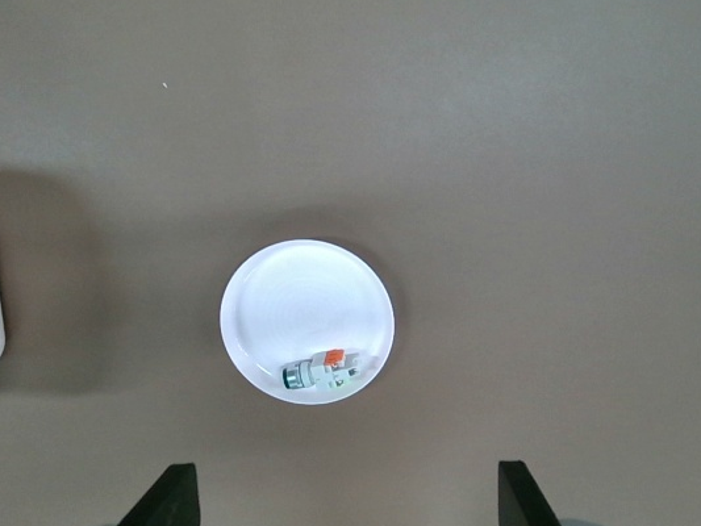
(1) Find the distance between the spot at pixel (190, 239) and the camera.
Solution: 54.8 cm.
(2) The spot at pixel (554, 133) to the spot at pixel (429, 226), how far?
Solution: 15.2 cm.
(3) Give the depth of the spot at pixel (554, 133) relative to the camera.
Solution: 49.1 cm.
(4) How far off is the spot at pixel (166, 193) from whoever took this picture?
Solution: 53.9 cm.
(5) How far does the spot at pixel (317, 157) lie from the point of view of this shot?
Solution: 51.7 cm.
